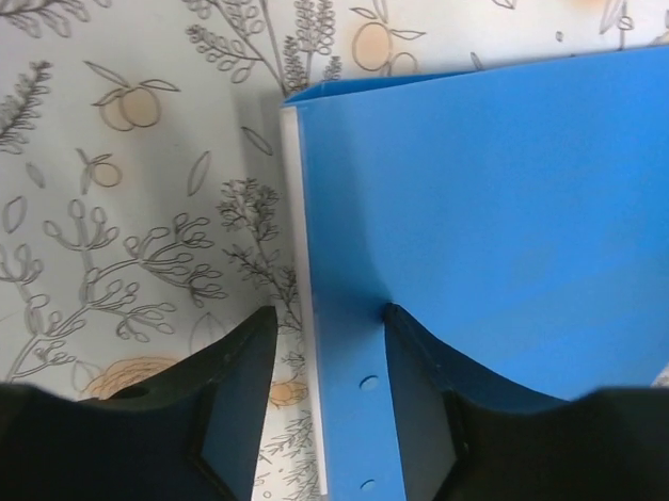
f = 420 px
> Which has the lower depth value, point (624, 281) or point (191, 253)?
point (191, 253)
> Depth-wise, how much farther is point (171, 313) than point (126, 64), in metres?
0.045
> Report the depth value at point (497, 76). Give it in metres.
0.117
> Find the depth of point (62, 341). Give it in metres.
0.133
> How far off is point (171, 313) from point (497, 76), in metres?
0.125
